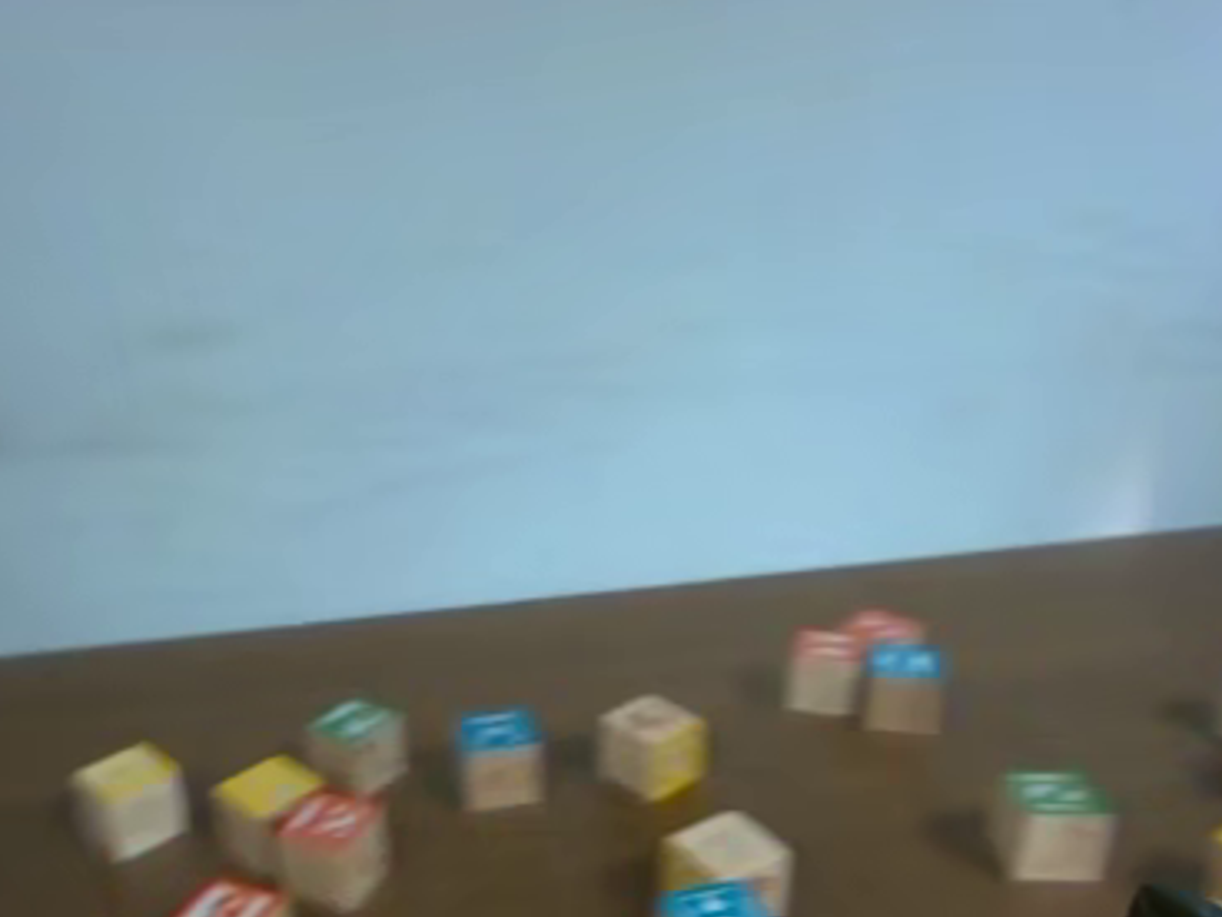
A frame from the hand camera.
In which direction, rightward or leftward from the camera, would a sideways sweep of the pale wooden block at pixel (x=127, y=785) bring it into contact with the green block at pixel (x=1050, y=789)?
rightward
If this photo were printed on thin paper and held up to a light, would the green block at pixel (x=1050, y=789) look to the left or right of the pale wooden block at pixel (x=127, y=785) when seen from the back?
left
